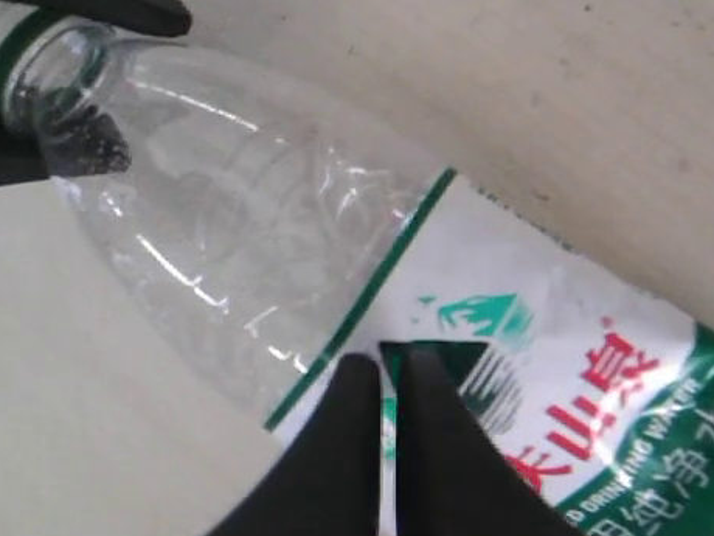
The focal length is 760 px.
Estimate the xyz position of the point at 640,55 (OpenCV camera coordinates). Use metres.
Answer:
(0.062, -0.046, 0.162)

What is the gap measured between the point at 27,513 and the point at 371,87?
0.168 meters

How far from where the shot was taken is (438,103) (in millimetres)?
179

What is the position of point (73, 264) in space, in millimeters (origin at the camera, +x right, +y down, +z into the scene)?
(-81, -1, 224)

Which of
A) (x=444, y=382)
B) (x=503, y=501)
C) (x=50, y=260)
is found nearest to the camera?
(x=503, y=501)

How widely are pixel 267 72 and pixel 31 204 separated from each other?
8.5cm

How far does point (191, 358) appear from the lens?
21.0 cm

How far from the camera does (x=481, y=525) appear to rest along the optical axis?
0.073 metres

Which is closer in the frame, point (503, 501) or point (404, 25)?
point (503, 501)

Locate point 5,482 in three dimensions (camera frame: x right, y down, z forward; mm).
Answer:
(-107, 65, 247)

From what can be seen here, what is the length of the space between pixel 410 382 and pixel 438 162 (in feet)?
0.280

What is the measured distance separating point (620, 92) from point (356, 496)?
0.120 meters

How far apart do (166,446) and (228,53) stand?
111 millimetres

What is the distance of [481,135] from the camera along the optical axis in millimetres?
177

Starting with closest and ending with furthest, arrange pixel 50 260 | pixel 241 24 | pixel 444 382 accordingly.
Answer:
pixel 444 382 < pixel 241 24 < pixel 50 260

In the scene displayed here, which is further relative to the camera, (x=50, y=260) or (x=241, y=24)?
(x=50, y=260)

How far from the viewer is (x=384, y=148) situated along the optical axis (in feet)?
0.592

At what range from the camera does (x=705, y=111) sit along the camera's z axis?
6.29 inches

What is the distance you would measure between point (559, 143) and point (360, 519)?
0.119 metres

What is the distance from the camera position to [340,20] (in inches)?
7.24

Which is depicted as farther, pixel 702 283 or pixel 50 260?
pixel 50 260

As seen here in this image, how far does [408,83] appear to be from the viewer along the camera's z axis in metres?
0.181

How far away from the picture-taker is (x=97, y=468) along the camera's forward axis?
9.22 inches
